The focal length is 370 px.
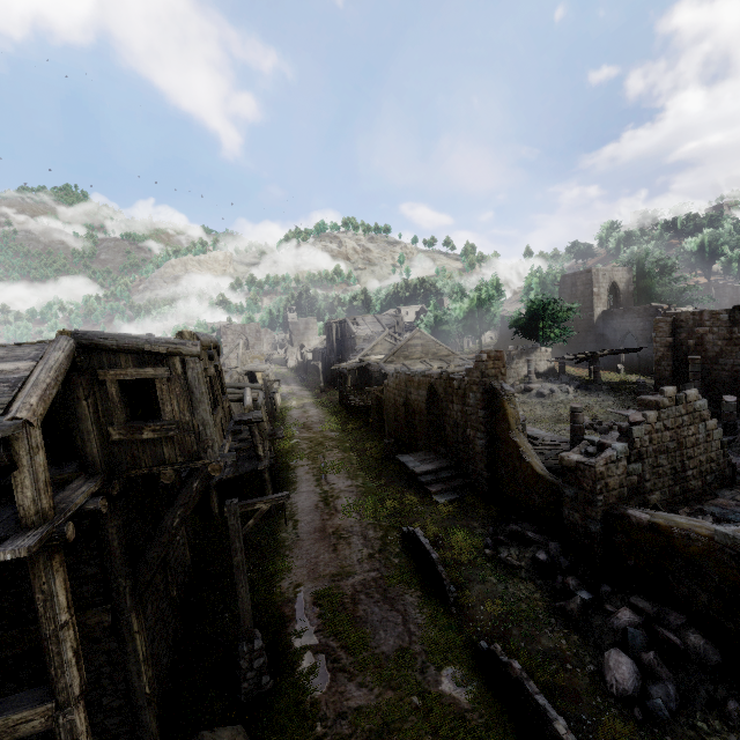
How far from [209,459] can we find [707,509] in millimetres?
16154

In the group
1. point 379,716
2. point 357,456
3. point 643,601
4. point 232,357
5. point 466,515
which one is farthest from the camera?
point 232,357

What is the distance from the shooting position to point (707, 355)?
82.9 feet

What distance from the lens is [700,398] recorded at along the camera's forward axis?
13422 mm

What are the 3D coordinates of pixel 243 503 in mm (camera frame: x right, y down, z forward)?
(-3109, 3279, 9086)

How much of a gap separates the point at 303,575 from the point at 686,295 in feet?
249

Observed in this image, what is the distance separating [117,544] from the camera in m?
7.87

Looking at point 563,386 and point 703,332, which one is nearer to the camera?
point 703,332

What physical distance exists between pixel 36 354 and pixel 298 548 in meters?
11.0

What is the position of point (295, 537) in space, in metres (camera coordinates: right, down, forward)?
(-3.07, 6.88, 15.23)

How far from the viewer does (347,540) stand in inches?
578

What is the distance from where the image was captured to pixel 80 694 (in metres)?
5.93

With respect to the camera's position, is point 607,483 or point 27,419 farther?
point 607,483

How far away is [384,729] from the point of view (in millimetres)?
8031

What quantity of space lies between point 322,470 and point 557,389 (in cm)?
2003

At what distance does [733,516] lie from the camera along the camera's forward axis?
12266mm

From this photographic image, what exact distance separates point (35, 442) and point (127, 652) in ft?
17.9

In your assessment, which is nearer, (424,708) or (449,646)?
(424,708)

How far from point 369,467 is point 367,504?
5.72m

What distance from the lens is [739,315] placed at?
23453 mm

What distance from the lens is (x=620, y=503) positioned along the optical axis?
38.6ft

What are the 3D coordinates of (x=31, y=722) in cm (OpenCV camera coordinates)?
(-514, 535, 562)

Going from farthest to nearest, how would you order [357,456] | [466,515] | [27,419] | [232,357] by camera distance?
[232,357], [357,456], [466,515], [27,419]
